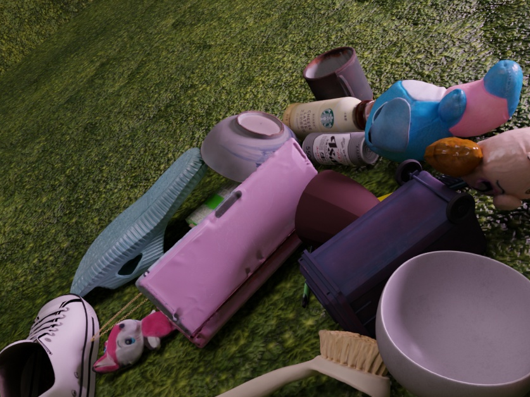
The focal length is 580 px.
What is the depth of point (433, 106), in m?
0.650
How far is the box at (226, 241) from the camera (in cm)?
65.0
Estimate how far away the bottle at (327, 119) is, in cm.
82.2
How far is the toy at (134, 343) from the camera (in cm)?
67.5
